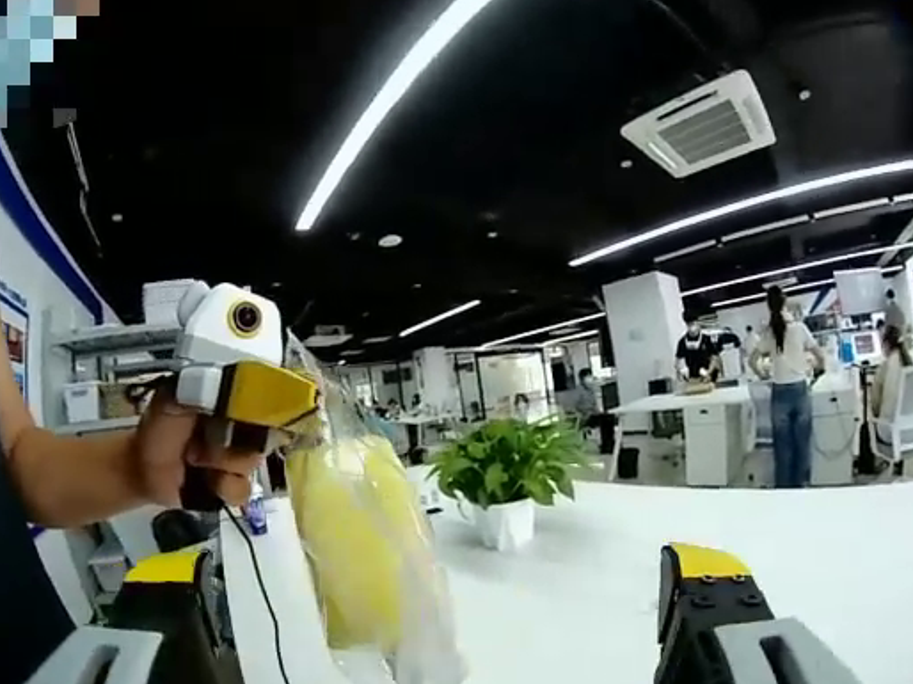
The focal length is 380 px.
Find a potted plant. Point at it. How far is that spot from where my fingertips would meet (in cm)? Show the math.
Where the fingertips would meet: pixel (468, 540), depth ≈ 12.8 cm
Potted plant: pixel (508, 466), depth ≈ 80.5 cm
Ahead = object depth - fingertip depth = 80.5 - 12.8 = 67.7 cm
Right of the fingertips ≈ 14.6 cm
Down from the fingertips ≈ 11.7 cm
Straight-line distance = √(ahead² + right² + down²) = √(67.7² + 14.6² + 11.7²) = 70.2 cm
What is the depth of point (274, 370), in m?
0.145
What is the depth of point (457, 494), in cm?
91.8
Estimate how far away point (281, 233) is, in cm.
300.0
